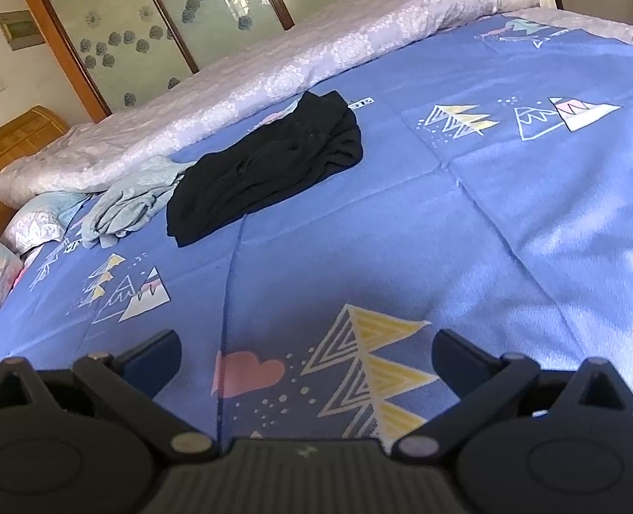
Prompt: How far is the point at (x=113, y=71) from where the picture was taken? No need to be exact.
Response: I'd say 198 centimetres.

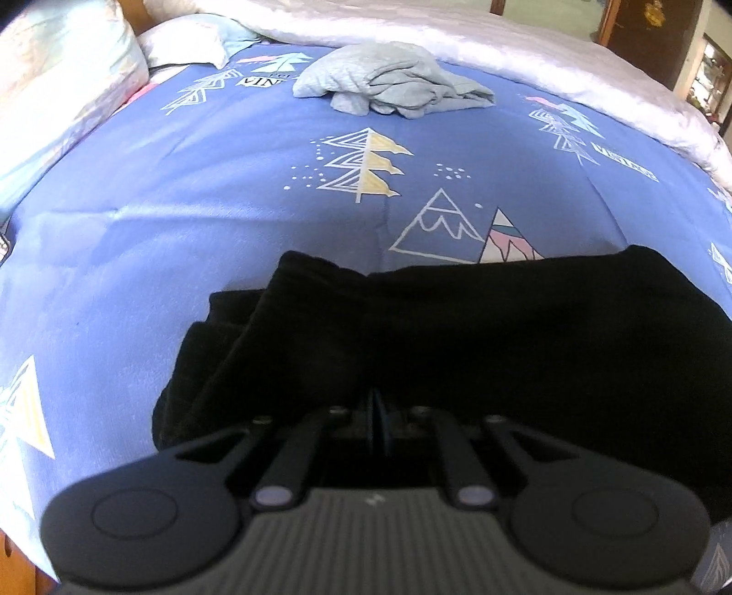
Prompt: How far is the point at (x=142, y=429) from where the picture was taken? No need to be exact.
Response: I'd say 14 centimetres.

